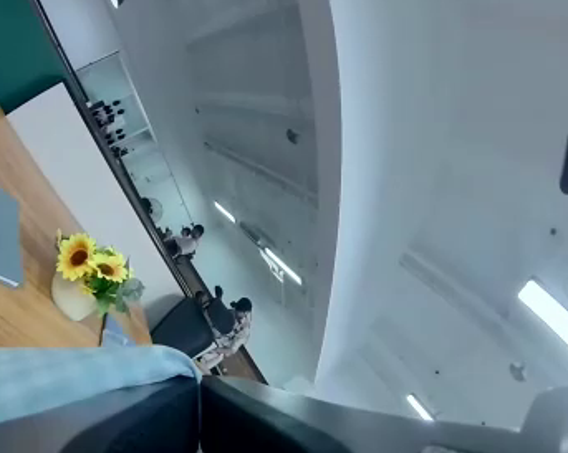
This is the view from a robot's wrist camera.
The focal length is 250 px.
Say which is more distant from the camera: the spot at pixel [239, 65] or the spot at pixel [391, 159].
spot at pixel [239, 65]
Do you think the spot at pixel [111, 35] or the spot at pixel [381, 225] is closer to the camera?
spot at pixel [381, 225]
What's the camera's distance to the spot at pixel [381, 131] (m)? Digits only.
1.85
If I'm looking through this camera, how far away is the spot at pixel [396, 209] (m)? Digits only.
2.59
